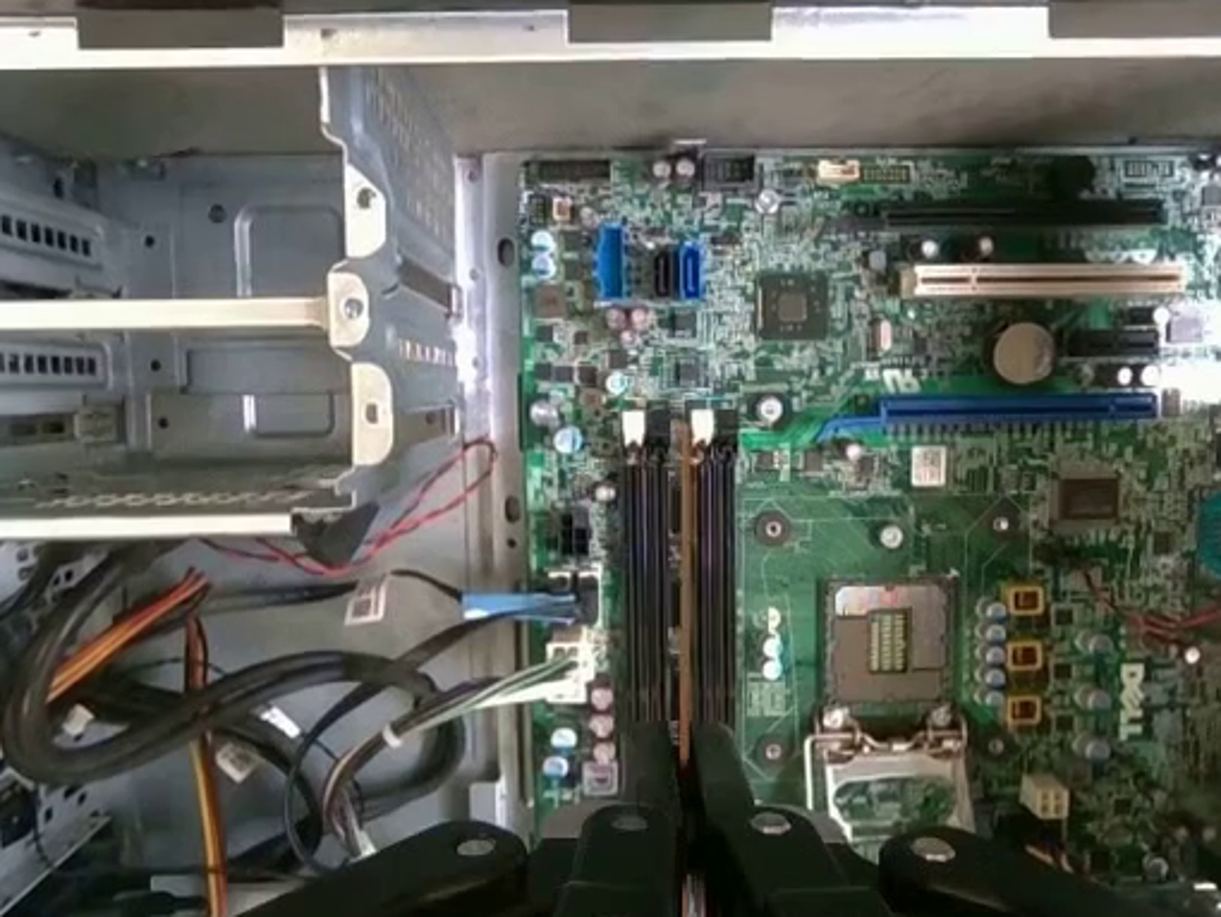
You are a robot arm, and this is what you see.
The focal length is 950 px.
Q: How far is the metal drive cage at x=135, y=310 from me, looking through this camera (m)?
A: It's roughly 0.164 metres from the lens.
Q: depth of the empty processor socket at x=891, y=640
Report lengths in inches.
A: Close to 12.3 inches.
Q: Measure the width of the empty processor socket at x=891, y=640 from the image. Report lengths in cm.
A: Around 4.0 centimetres, I'd say.
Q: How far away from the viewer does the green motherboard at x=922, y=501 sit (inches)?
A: About 12.2 inches from the camera.
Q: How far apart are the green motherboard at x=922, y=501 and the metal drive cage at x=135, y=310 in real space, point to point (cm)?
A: About 23.8 centimetres, straight-line.
